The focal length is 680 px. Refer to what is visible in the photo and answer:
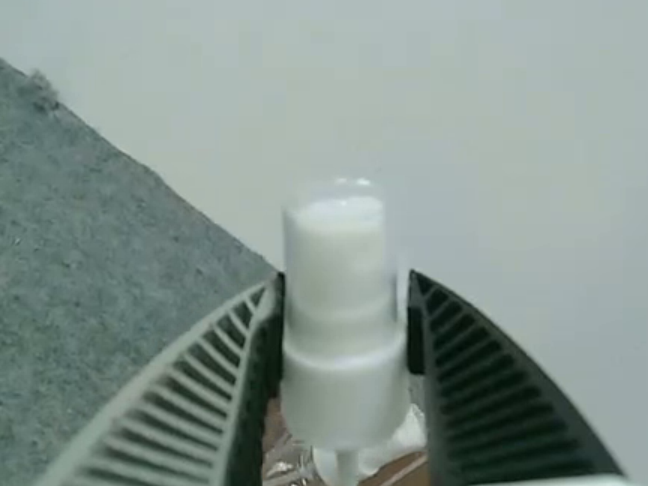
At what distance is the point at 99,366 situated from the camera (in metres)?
0.350

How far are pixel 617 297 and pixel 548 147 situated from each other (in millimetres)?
140

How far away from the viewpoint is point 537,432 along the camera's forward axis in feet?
0.295

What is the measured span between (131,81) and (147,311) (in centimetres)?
23.2

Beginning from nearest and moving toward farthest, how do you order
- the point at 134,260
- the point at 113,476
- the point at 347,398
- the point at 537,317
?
the point at 113,476
the point at 347,398
the point at 134,260
the point at 537,317

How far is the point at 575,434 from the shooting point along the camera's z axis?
8.8 centimetres

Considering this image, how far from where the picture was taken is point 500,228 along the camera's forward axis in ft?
1.727

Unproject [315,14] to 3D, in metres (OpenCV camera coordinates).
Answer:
(-0.006, -0.169, 0.496)

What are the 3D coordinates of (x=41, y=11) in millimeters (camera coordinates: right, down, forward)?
(-220, -181, 545)

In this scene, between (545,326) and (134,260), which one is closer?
(134,260)

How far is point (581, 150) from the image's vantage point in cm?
49.1

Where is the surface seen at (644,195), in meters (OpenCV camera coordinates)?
(0.242, -0.035, 0.495)

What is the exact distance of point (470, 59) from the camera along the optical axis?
1.581 ft

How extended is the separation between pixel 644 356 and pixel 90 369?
1.413 feet

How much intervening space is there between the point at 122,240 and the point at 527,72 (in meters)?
0.300

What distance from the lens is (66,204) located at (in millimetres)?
418

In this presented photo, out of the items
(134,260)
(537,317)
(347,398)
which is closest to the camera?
(347,398)

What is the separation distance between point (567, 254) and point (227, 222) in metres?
0.277

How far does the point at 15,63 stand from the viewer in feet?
1.602

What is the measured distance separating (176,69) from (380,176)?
0.180 metres

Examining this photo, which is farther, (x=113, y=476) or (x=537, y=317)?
(x=537, y=317)

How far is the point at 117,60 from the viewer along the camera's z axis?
54.6 cm

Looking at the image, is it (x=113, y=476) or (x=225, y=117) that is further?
(x=225, y=117)
